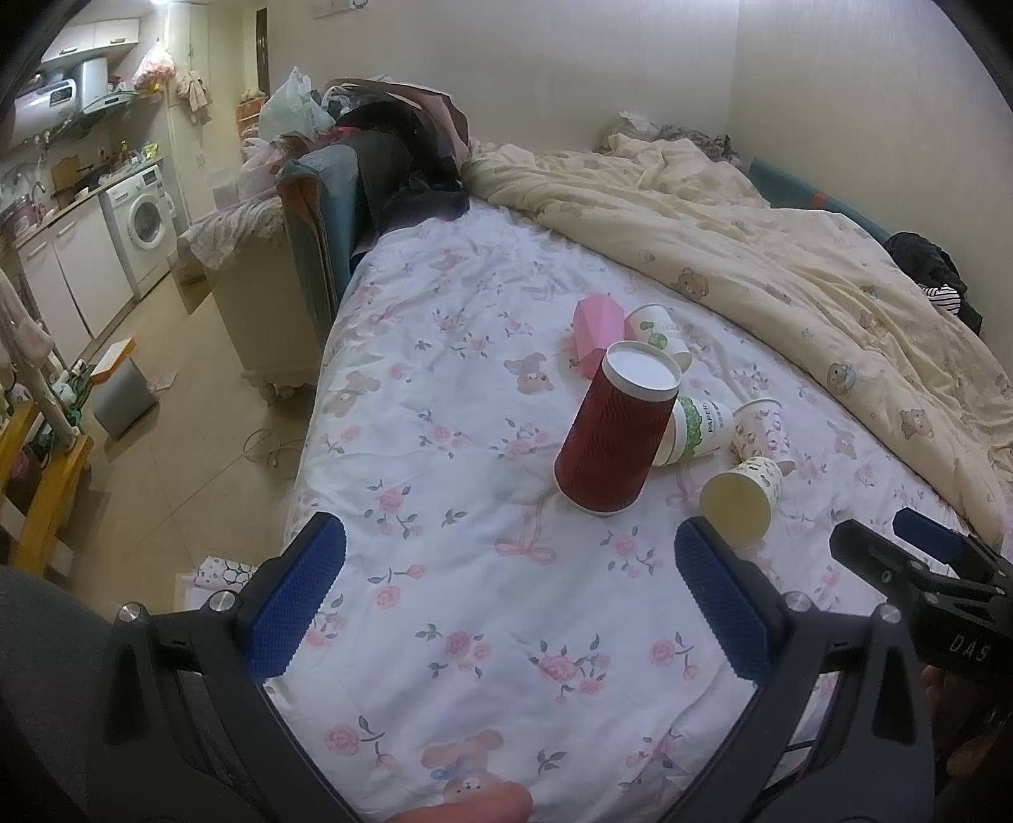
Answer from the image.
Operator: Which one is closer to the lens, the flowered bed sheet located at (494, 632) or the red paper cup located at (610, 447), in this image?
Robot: The flowered bed sheet.
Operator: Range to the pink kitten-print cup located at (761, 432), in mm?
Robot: 328 mm.
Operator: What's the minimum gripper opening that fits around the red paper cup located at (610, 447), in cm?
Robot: 6.6 cm.
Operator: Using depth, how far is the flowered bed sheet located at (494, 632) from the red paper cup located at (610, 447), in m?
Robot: 0.157 m.
